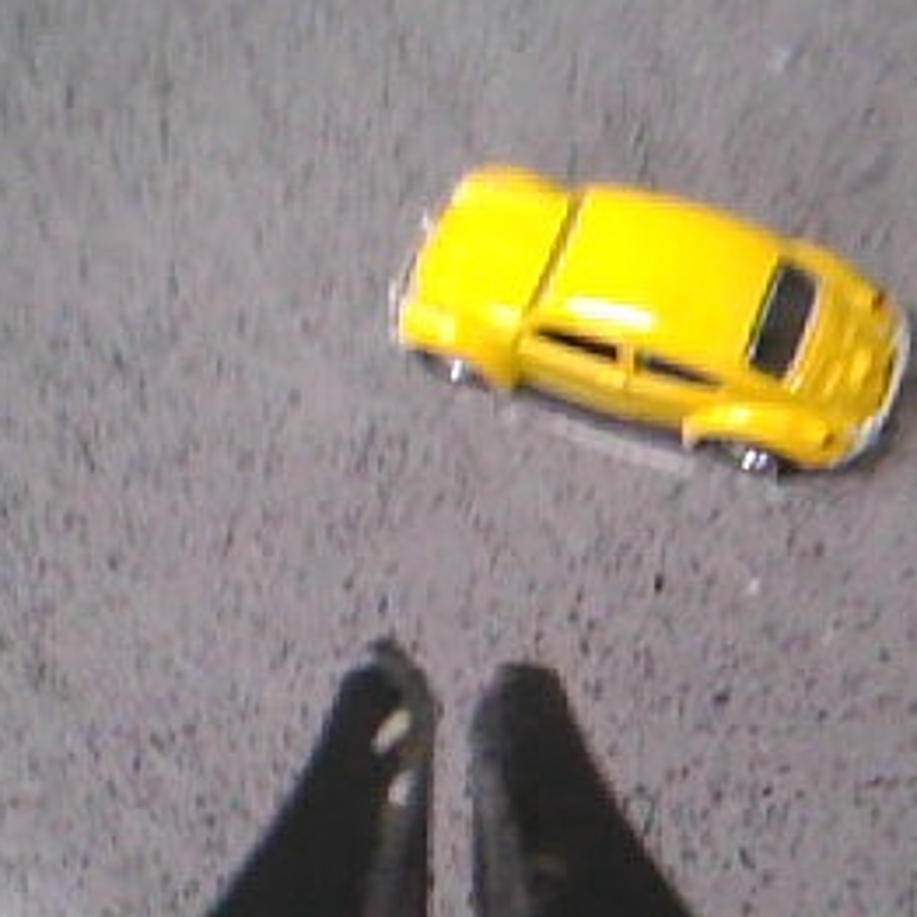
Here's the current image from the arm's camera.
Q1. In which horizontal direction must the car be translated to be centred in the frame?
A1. left

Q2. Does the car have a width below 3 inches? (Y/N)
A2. Y

